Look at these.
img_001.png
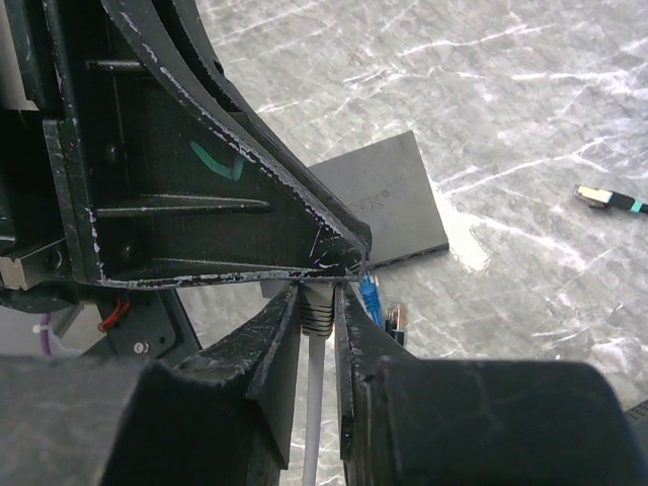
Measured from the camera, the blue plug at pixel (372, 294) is thirty-two centimetres away.
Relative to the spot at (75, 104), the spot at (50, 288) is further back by nineteen centimetres.
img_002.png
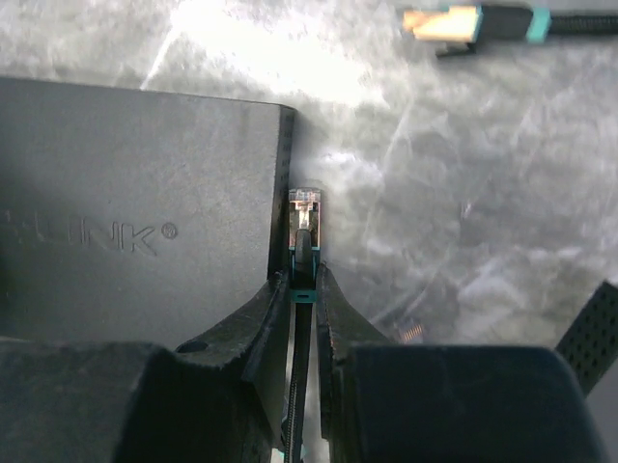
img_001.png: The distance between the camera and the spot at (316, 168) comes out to thirty-five centimetres.
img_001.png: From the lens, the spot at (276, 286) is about thirty-six centimetres away.
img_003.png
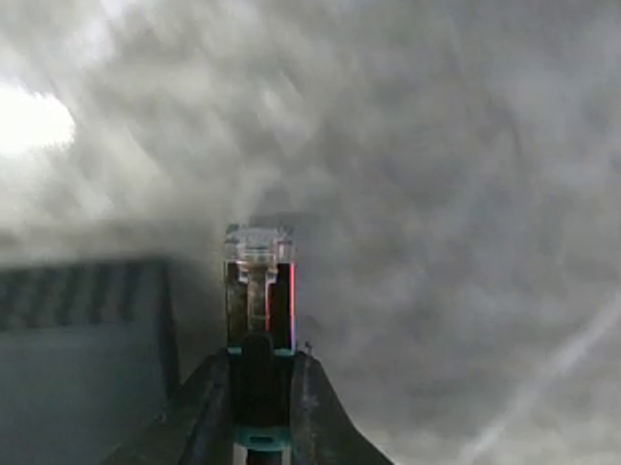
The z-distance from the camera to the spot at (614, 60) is fourteen centimetres.
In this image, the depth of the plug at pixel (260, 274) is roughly fourteen centimetres.
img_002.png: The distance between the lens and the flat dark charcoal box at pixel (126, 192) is thirteen centimetres.
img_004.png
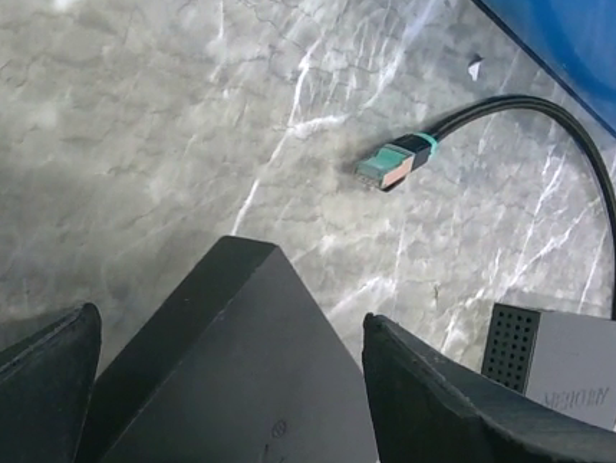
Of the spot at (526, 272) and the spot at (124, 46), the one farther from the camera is the spot at (526, 272).
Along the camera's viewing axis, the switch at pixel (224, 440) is fifteen centimetres out.
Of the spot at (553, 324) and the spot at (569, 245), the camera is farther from the spot at (569, 245).
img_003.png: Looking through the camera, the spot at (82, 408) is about thirteen centimetres away.
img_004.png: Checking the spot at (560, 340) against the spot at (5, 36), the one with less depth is the spot at (5, 36).
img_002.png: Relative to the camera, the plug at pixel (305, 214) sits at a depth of fourteen centimetres.
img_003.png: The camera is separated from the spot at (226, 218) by fourteen centimetres.
